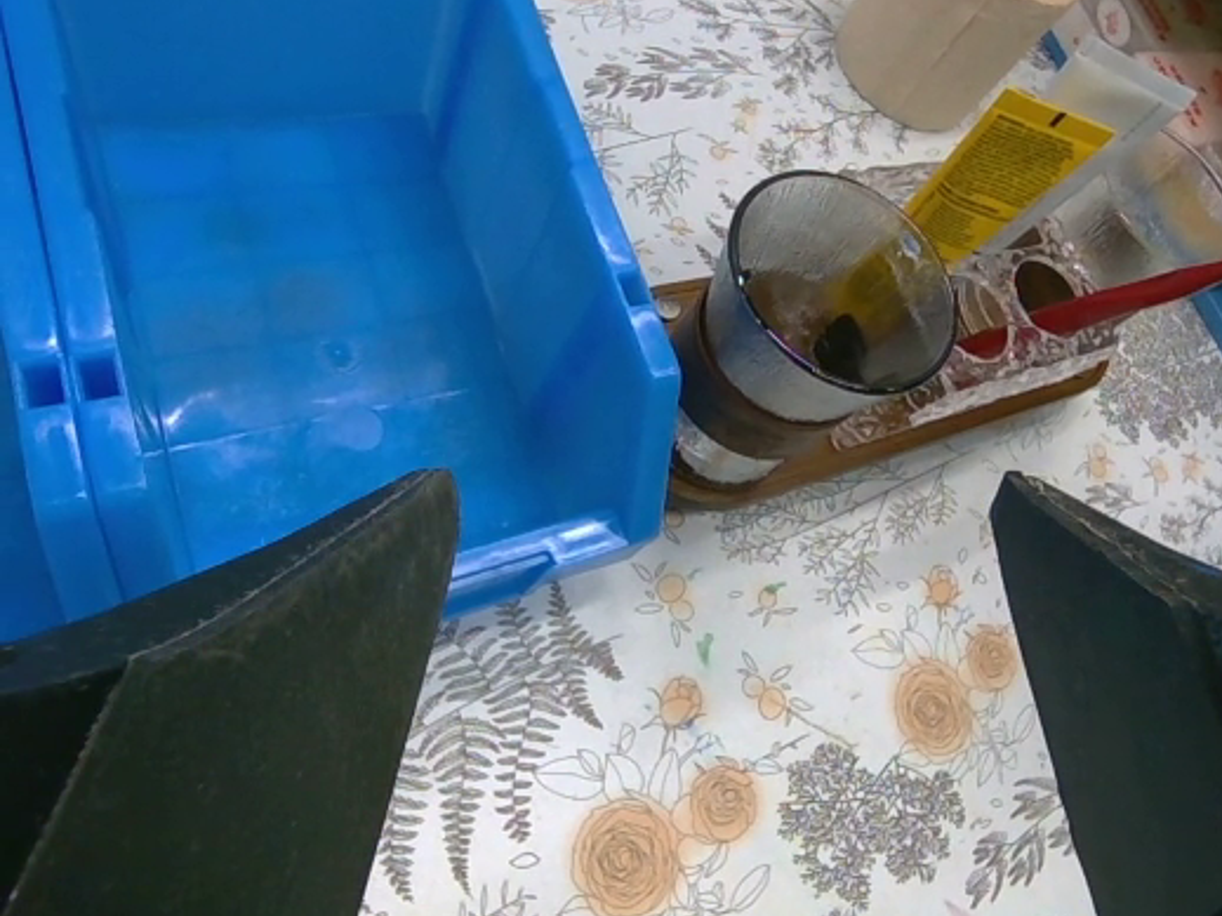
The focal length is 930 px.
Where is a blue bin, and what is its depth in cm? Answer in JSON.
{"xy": [342, 260], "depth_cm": 36.9}
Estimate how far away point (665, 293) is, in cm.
39.8
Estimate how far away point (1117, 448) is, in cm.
51.5
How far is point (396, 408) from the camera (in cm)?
35.3
